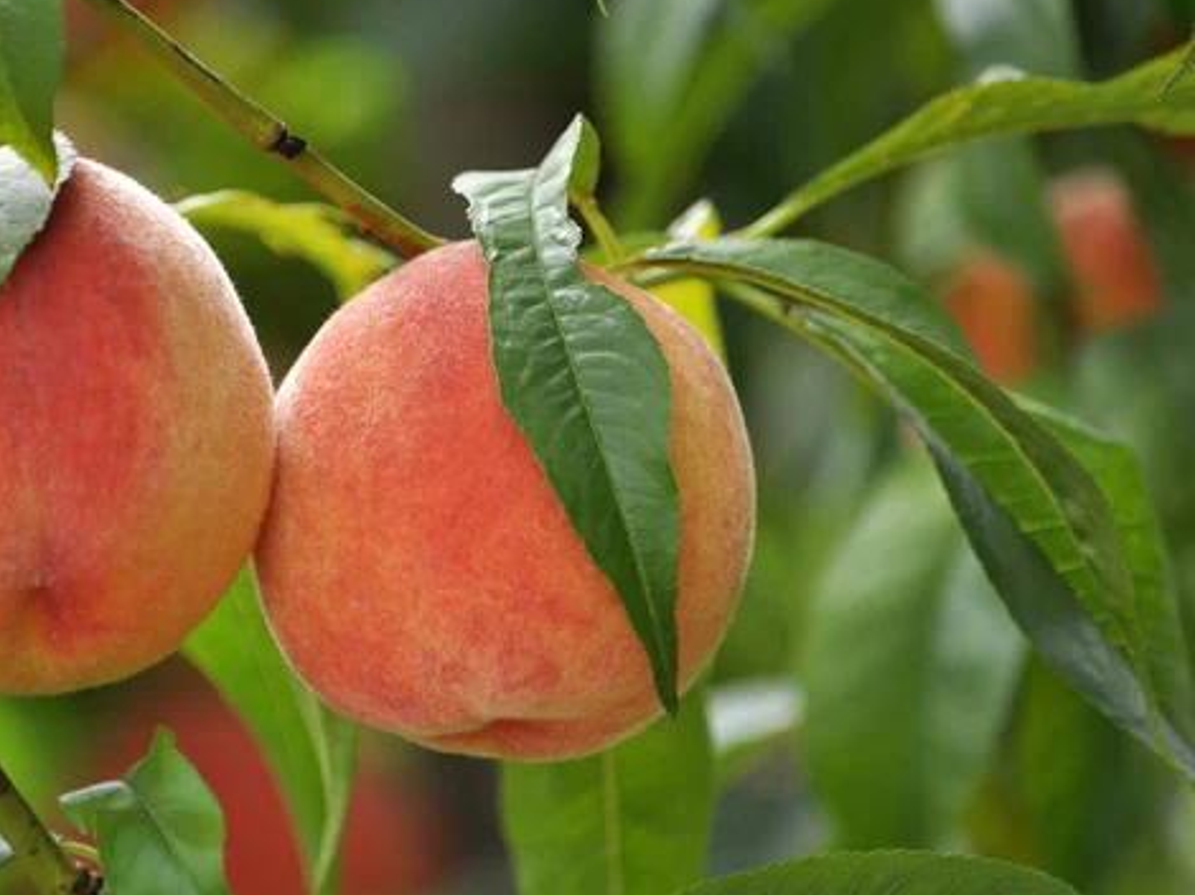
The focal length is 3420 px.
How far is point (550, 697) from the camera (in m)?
0.506
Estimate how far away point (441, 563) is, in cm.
50.0
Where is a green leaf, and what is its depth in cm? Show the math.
Position in the image: (586, 392)
Opposite edges: (514, 174), (672, 713)
Size in pixels = sqrt((672 - 514)^2 + (713 - 174)^2) = 562 px
Actual size: about 7.8 cm
Distance = focal length * actual size / size in pixels = 3420 * 7.8 / 562 = 47.5 cm
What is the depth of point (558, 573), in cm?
49.6
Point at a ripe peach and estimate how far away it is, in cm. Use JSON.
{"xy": [31, 441], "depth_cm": 48.4}
